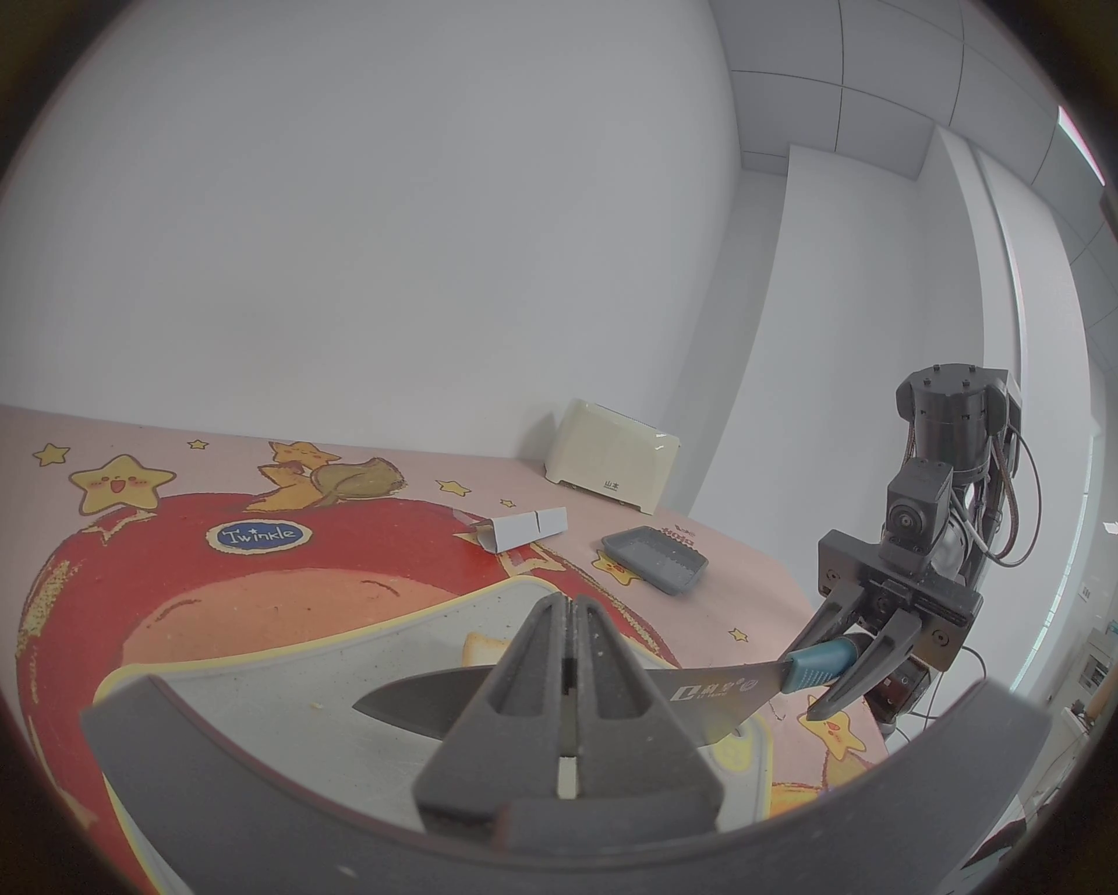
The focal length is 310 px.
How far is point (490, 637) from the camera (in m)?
0.148
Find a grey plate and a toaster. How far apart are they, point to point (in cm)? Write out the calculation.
Grey plate: pixel (655, 558), depth ≈ 35.8 cm
Toaster: pixel (609, 457), depth ≈ 56.9 cm
Gap in the image plane ≈ 12.2 cm
Depth gap = 56.9 − 35.8 = 21.1 cm
Straight-line distance = √(gap in the image plane² + depth gap²) = √(12.2² + 21.1²) = 24.4 cm
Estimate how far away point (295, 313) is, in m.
0.226
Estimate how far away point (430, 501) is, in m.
0.289
